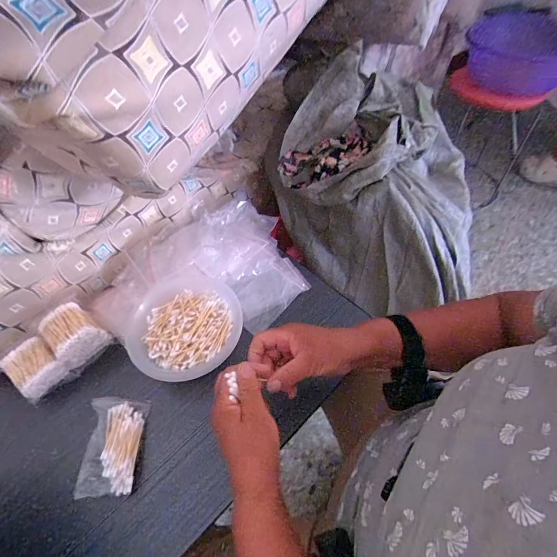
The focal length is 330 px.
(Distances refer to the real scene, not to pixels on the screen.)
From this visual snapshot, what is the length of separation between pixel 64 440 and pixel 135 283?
0.801 feet

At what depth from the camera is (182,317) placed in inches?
19.93

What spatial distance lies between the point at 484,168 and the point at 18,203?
1829 mm

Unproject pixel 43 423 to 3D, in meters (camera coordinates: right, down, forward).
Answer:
(-0.336, 0.207, 0.477)

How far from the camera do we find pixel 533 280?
1.185 m

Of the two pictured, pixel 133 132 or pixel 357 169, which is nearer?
pixel 133 132

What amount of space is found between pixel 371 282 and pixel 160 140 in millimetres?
548

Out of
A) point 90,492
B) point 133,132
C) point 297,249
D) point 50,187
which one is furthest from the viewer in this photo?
point 297,249

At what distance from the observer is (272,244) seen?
64.3cm

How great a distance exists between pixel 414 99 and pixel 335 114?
0.284m

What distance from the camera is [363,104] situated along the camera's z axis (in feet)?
2.600

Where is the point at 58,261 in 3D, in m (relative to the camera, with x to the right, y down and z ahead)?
(-0.338, -0.025, 0.512)

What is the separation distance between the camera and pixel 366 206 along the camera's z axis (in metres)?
0.638

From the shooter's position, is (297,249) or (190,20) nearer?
(190,20)

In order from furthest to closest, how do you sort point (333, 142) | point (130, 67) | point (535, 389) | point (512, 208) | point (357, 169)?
1. point (512, 208)
2. point (333, 142)
3. point (357, 169)
4. point (130, 67)
5. point (535, 389)

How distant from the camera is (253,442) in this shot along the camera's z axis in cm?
32.1

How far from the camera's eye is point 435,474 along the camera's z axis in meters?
0.244

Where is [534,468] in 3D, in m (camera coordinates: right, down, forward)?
(0.156, 0.116, 0.203)

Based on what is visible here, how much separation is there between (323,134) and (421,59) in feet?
3.470

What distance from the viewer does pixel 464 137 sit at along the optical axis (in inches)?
59.38

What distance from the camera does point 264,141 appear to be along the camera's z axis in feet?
2.713

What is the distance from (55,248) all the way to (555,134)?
1.818 m

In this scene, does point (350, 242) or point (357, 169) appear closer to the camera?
point (357, 169)
